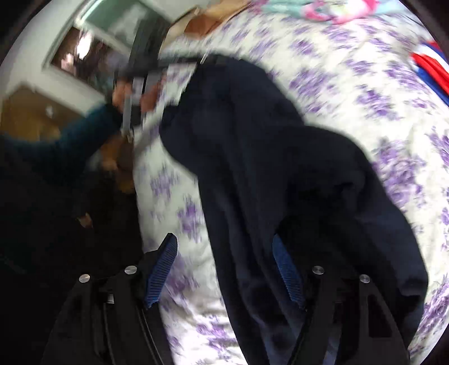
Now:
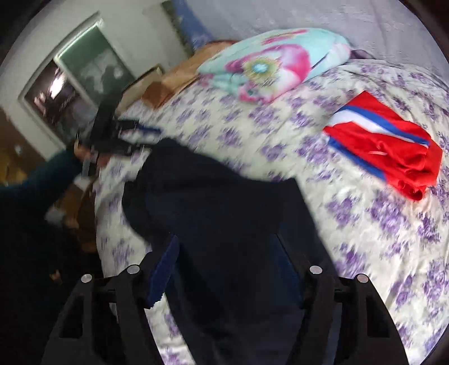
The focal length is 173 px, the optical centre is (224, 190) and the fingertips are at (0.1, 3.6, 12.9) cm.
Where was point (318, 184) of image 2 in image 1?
[415, 111]
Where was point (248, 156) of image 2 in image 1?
[330, 66]
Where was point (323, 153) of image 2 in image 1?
[414, 81]
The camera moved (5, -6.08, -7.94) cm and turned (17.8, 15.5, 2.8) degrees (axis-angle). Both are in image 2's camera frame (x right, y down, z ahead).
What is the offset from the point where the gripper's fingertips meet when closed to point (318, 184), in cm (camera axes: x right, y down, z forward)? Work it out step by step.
In image 1: (415, 111)
Lens distortion: too large to triangulate
Depth ≈ 26.6 cm
Right of the camera ≈ 16.0 cm
Down from the camera ≈ -1.1 cm
From the fingertips = (right, down, depth) − fingertips = (16.0, -1.1, 26.6) − (0.1, 3.6, 12.9) = (15.9, -4.7, 13.7) cm
Would closing now pinch that exact spot? no
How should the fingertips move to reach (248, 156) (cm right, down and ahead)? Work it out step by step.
In image 1: (330, 66)
Lens distortion: too large to triangulate
Depth ≈ 34.3 cm
Right of the camera ≈ 4.7 cm
Down from the camera ≈ -6.9 cm
From the fingertips = (right, down, depth) − fingertips = (4.7, -6.9, 34.3) − (0.1, 3.6, 12.9) = (4.6, -10.5, 21.4) cm
Would closing now pinch that exact spot? no
